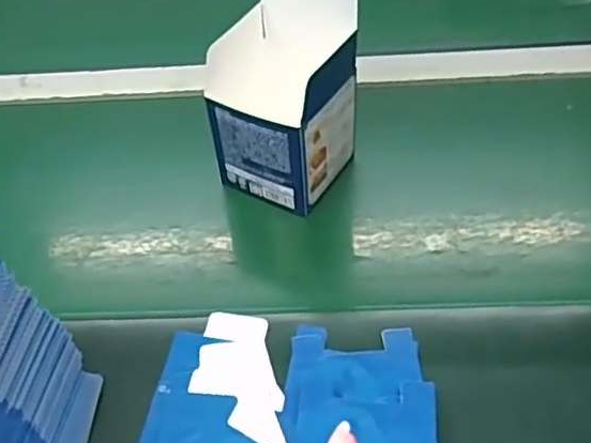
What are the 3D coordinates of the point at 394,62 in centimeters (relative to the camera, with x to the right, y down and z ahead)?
(8.9, -14.3, 61.9)

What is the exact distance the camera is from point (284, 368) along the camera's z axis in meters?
0.440

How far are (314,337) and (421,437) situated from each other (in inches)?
3.77

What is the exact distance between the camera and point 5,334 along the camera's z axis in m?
0.351

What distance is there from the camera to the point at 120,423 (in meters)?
0.423

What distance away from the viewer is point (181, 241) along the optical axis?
0.522 metres

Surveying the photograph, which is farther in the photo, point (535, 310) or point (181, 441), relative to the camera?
point (535, 310)

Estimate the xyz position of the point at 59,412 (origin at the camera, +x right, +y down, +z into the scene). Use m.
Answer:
(-0.137, 0.111, 0.393)

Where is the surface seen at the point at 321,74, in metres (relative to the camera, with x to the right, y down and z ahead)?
(0.017, -0.097, 0.454)

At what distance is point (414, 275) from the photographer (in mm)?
492

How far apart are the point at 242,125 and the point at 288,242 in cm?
11.3

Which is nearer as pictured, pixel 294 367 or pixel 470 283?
pixel 294 367

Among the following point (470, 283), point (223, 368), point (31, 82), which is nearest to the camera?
point (223, 368)

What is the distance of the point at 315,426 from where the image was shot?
398 mm

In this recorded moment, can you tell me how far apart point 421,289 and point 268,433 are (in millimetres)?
155

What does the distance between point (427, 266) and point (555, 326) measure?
93 millimetres

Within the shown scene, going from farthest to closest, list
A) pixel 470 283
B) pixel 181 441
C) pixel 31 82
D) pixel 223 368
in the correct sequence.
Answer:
pixel 31 82
pixel 470 283
pixel 223 368
pixel 181 441

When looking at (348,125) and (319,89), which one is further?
(348,125)

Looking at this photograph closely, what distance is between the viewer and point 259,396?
1.379ft

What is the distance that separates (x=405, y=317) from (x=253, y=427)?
0.129 meters

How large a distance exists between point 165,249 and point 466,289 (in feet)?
0.728

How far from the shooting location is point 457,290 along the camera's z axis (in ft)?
1.580

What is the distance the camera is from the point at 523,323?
452 mm
